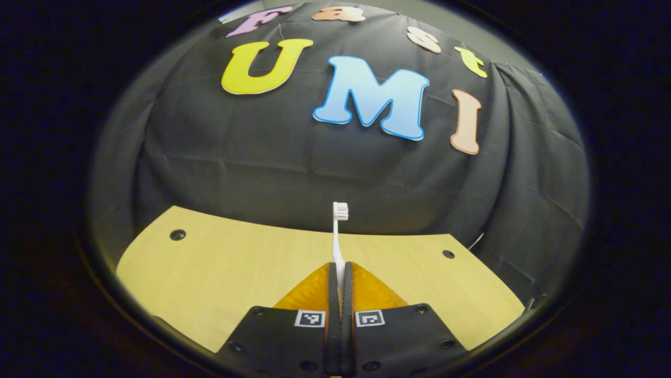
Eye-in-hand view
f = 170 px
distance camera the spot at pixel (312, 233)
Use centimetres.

The spot at pixel (312, 233) is at a depth of 54.6 cm.

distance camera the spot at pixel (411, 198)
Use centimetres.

The spot at pixel (411, 198) is at a depth of 66.0 cm.

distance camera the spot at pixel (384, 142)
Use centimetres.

The spot at pixel (384, 142) is at a depth of 58.5 cm.

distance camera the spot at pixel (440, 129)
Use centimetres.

The spot at pixel (440, 129) is at a depth of 56.7 cm.

